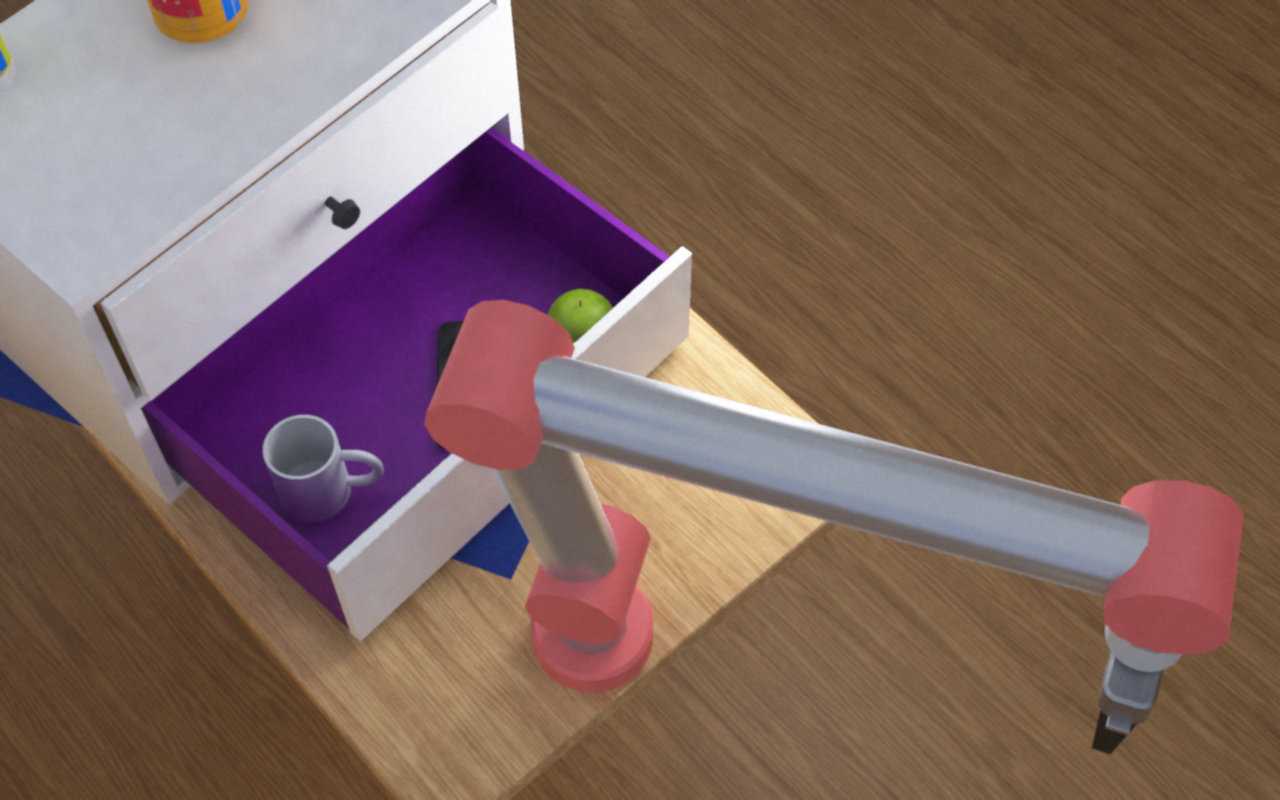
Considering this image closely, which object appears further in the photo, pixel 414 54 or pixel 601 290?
pixel 601 290

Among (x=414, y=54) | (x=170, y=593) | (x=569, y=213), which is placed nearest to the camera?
(x=414, y=54)

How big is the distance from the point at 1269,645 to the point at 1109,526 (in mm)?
1192

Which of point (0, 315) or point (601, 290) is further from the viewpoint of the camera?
point (601, 290)

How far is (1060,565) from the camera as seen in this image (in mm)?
1193

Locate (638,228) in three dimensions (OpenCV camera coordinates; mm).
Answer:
(-2, -255, 2610)

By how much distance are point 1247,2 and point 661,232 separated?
1.058 m

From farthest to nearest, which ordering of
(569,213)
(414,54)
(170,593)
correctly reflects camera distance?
(170,593)
(569,213)
(414,54)

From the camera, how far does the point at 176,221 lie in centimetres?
142.9

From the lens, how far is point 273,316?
1.692 meters

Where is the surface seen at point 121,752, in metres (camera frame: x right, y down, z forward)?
(-0.644, 0.438, 2.184)

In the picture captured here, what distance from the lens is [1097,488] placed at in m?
2.374

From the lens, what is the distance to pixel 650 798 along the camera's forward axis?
84.64 inches

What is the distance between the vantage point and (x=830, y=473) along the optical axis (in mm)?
1203

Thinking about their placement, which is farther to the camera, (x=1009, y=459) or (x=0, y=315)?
(x=1009, y=459)

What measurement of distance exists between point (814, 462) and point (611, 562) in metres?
0.285

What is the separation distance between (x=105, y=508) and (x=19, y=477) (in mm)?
134

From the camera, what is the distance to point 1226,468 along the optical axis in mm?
2390

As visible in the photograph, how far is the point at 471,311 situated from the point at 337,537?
0.439m

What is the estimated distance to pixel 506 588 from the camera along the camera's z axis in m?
1.616

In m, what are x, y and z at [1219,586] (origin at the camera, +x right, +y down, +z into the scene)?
(0.385, 0.124, 1.167)

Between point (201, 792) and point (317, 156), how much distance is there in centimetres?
99.0

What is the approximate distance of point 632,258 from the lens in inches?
66.68
